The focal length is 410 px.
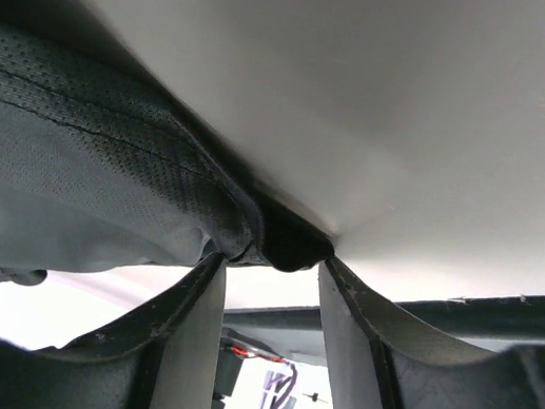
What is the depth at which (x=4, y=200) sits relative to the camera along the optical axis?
166 mm

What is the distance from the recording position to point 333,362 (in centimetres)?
10.9

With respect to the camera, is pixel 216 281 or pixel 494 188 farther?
pixel 216 281

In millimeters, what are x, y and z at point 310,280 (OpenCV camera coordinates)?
(17, 34, 183)

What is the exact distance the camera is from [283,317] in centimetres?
31.0

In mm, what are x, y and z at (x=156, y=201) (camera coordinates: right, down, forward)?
(-33, -1, 119)

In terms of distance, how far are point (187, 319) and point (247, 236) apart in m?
0.052

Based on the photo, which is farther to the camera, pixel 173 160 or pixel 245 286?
pixel 245 286

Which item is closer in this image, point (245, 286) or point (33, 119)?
point (33, 119)

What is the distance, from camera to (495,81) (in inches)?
2.34

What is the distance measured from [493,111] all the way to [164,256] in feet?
0.463

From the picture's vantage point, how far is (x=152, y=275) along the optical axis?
1.002 ft

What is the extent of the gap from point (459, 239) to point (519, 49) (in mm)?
63

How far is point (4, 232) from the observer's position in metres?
0.188

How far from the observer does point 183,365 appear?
80 millimetres

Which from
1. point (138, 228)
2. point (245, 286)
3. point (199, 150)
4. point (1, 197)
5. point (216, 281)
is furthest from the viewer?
point (245, 286)

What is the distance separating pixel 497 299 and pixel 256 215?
9.0cm

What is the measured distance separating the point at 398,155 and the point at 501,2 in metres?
0.037

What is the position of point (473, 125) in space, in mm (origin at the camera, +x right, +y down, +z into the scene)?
(34, -13, 69)

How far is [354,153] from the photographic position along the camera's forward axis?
0.287ft

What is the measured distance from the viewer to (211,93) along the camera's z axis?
0.275 feet

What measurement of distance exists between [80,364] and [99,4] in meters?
0.059

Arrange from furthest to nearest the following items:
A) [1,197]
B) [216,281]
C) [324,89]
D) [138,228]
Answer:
1. [1,197]
2. [138,228]
3. [216,281]
4. [324,89]
